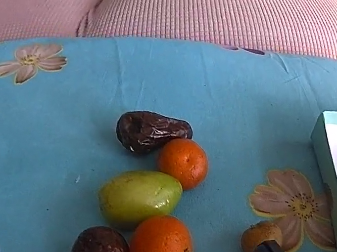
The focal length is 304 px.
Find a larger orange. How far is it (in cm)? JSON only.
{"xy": [160, 247], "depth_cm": 15.6}
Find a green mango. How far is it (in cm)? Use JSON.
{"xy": [140, 198], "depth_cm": 18.1}
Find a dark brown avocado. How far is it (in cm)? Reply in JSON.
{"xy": [152, 131], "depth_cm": 21.6}
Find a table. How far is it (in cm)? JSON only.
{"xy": [19, 123], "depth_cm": 27.0}
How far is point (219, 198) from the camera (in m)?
0.21
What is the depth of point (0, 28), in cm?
44.5
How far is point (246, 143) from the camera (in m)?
0.24
